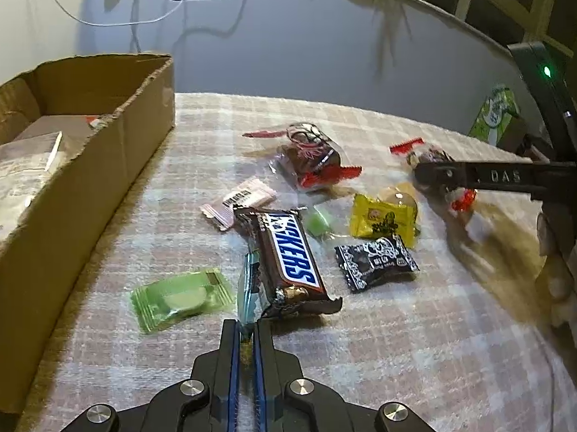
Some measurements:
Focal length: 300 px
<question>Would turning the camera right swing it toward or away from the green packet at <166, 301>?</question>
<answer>away from</answer>
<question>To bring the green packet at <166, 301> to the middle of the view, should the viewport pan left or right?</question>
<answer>left</answer>
